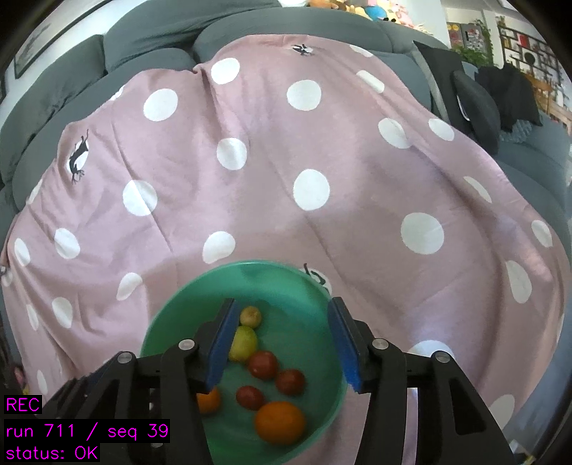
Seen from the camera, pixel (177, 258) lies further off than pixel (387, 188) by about 72 millimetres.
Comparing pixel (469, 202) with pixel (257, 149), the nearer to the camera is pixel (469, 202).
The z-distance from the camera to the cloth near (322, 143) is 345 millimetres.
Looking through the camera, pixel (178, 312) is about 224 millimetres away.
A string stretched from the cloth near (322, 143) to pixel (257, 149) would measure 123 millimetres.
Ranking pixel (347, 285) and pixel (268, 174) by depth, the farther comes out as pixel (268, 174).
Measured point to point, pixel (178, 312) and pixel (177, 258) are 186 millimetres apart.
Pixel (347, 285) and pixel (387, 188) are 164 millimetres apart.
